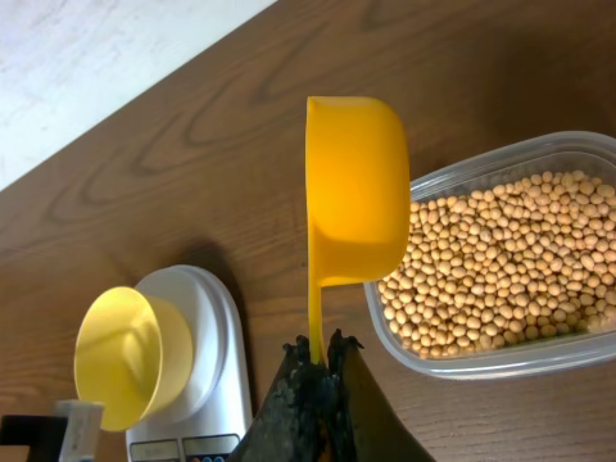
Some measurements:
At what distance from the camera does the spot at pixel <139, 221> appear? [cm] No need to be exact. ~50 cm
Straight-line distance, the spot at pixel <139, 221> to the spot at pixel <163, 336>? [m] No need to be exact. ~0.22 m
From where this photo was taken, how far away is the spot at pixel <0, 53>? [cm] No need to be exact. ~46 cm
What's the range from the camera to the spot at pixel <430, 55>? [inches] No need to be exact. ~14 in
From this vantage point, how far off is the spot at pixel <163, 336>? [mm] ~331 mm
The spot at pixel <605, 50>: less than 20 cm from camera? No
